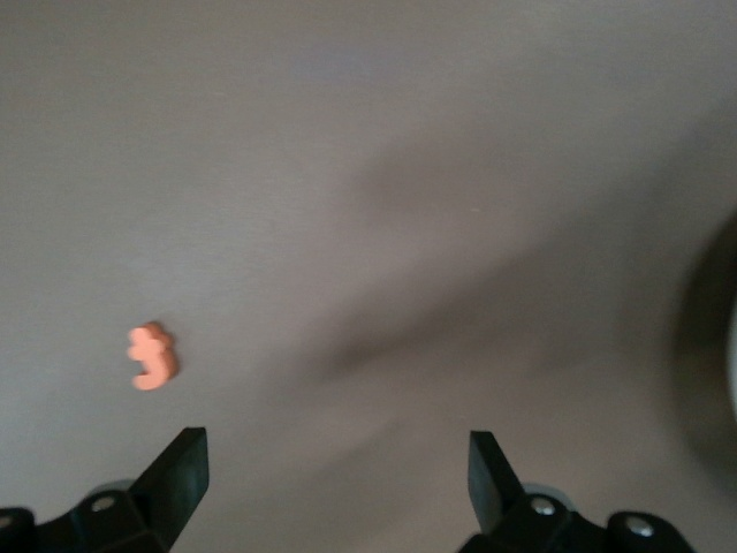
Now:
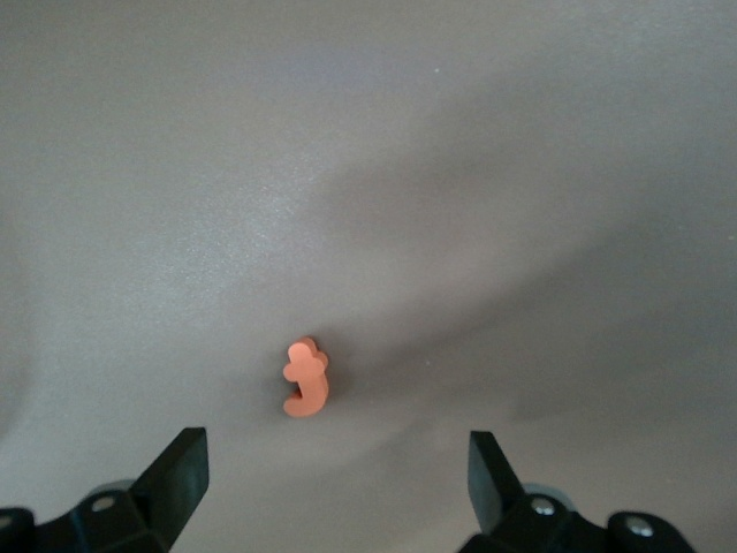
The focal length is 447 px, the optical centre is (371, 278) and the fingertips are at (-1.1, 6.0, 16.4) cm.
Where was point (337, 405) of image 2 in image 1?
[183, 379]
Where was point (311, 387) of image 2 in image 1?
[155, 364]
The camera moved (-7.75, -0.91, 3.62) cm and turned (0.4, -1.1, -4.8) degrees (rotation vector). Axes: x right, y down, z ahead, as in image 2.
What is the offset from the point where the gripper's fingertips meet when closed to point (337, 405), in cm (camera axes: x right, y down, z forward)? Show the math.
In image 1: (183, 379)
Lens distortion: small
Corrected for the turn = (183, 379) rotated by (-0.4, 1.1, 4.8) degrees = (185, 366)
Shift in x = 185 - 337 = -152 px
Pixels from centre = 185 - 371 = -186 px
Depth = (focal length * move right - pixels from centre * move ahead) / shift = (447 * (-7.75) - (-186) * 3.62) / (-152) = (-3464.25 - (-673.32)) / (-152) = -2790.93 / (-152) = 18.4 cm
Right of the camera = (x - centre x) * depth / focal length = (337 - 371) * 18.4 / 447 = -1.4 cm
Down from the camera = (y - centre y) * depth / focal length = (405 - 278) * 18.4 / 447 = 5.2 cm
From the fingertips = (right, down, depth) - fingertips = (-1.4, 5.2, 18.4) - (-1.1, 6.0, 16.4) = (-0.3, -0.8, 2.0) cm
Would closing now pinch that exact spot? no
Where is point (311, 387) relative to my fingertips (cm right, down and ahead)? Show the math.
In image 1: (155, 364)
Lens distortion: small
Corrected for the turn = (155, 364) rotated by (-0.4, 1.1, 4.8) degrees = (159, 349)
Shift in x = 159 - 311 = -152 px
Pixels from centre = 159 - 371 = -212 px
Depth = (focal length * move right - pixels from centre * move ahead) / shift = (447 * (-7.75) - (-212) * 3.62) / (-152) = (-3464.25 - (-767.44)) / (-152) = -2696.81 / (-152) = 17.7 cm
Right of the camera = (x - centre x) * depth / focal length = (311 - 371) * 17.7 / 447 = -2.4 cm
Down from the camera = (y - centre y) * depth / focal length = (387 - 278) * 17.7 / 447 = 4.3 cm
From the fingertips = (right, down, depth) - fingertips = (-2.4, 4.3, 17.7) - (-1.1, 6.0, 16.4) = (-1.3, -1.7, 1.3) cm
Would closing now pinch that exact spot? no
